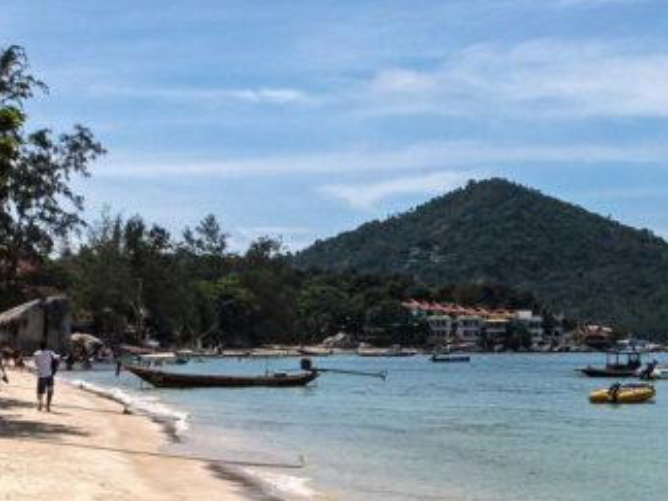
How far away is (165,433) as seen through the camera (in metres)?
29.9

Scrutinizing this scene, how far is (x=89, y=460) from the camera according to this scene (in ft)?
66.6

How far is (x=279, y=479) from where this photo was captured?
21.5 m

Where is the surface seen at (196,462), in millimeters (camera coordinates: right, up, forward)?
(-2227, -3458, 22843)

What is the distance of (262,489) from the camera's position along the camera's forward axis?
19570 millimetres

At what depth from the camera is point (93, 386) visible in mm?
54334

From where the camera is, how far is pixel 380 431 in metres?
35.8

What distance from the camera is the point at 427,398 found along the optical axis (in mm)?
58537

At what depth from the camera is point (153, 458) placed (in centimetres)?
2256

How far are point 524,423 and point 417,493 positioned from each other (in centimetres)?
2110

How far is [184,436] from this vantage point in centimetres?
3017

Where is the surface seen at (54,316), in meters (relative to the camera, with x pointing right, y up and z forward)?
(-11.45, -2.71, 57.68)

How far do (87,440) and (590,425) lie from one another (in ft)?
67.8

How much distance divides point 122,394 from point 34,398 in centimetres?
1284

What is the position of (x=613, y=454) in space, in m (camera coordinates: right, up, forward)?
(5.96, -4.35, 29.75)
